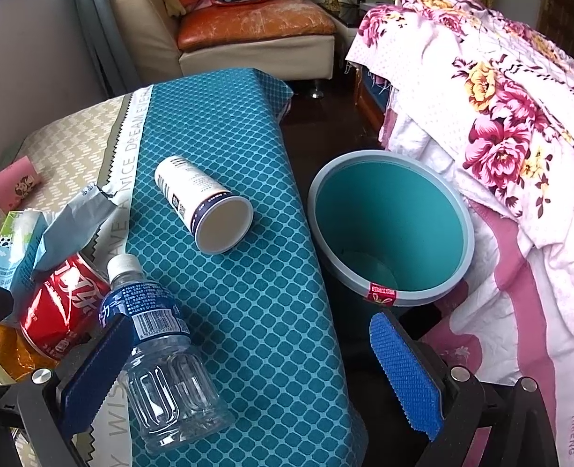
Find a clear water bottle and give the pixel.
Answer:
(158, 354)

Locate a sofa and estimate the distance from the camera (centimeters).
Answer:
(247, 35), 90.9 centimeters

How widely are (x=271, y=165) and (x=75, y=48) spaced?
1.075 meters

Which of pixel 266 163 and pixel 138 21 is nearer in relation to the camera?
pixel 266 163

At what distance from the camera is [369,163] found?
0.423 metres

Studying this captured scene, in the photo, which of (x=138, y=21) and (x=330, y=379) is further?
(x=138, y=21)

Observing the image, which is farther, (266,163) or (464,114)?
(464,114)

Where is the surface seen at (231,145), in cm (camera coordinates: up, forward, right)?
(11.2, 34.7, -6.8)

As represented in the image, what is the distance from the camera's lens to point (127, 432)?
16.7 cm

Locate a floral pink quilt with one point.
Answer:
[514, 157]

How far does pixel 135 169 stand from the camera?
330mm

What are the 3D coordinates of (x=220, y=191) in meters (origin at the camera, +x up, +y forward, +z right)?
(0.036, 0.238, -0.056)

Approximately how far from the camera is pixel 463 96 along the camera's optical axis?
37.1 cm

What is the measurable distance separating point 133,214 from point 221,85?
0.282m

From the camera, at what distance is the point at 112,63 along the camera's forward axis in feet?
2.716

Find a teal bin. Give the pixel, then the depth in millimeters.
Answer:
(393,232), 514 millimeters

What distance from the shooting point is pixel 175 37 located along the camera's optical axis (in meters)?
0.907

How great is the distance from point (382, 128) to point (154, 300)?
70.0 cm

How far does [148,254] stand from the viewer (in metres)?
0.259

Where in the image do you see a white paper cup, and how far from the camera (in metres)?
[205, 208], 0.223 metres

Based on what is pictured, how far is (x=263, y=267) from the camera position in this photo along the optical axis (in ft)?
0.829

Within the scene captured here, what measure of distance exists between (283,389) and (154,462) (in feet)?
0.402

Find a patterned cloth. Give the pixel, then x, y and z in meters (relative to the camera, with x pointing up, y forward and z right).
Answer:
(257,307), at (-0.061, 0.233, -0.024)
